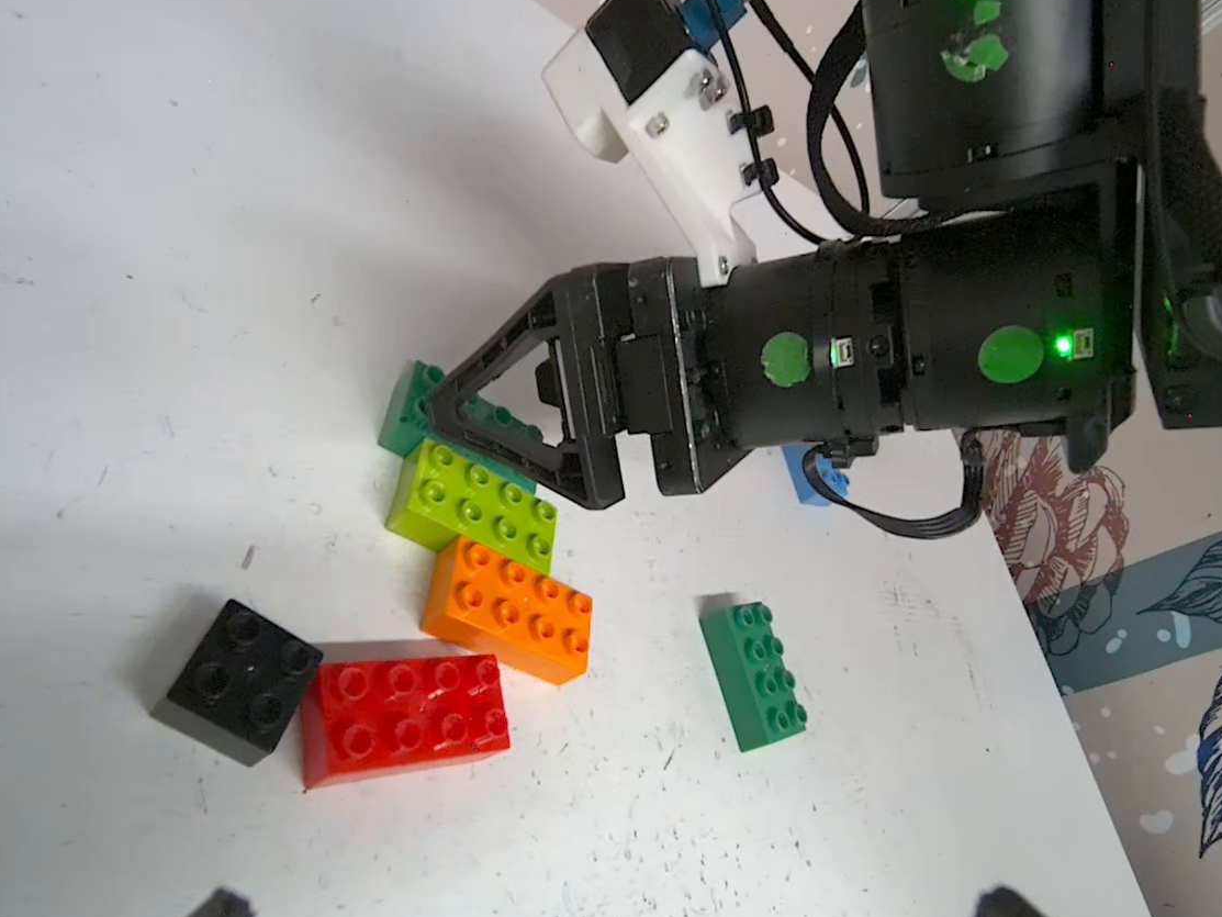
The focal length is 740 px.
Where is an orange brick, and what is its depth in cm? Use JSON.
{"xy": [506, 613], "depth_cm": 27.2}
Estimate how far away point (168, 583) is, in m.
0.223
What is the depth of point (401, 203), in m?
0.358
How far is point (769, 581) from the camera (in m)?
0.432
